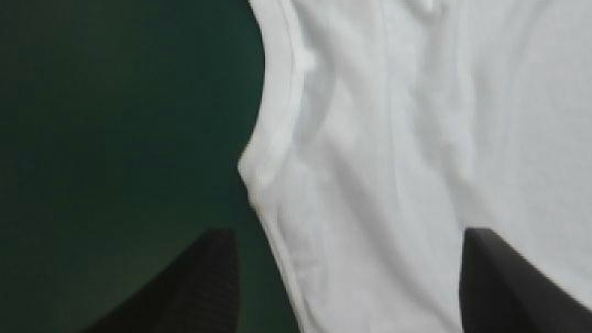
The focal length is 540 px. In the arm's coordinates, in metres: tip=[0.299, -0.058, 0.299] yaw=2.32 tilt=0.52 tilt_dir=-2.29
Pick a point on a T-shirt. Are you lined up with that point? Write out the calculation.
T-shirt: at (462, 85)
Spot straight below the gripper: (374, 229)
Gap right in the picture ≈ 0.059 m
Gap up in the picture ≈ 0.088 m
Picture right, in the arm's axes = (cos(yaw), sin(yaw)) = (cos(2.32), sin(2.32)) = (-0.681, 0.732)
Picture up, in the arm's axes = (-sin(yaw), cos(yaw)) = (-0.732, -0.681)
Move = gap right × picture right + gap up × picture up = 0.059 × (-0.681, 0.732) + 0.088 × (-0.732, -0.681) = (-0.105, -0.017) m
Goal = tip + move = (0.299, -0.058) + (-0.105, -0.017) = (0.194, -0.075) m
Distance to move = √((-0.105)² + (-0.017)²) = 0.106 m
Lined up (within 0.02 m)? 0.106 ≥ 0.02, so no
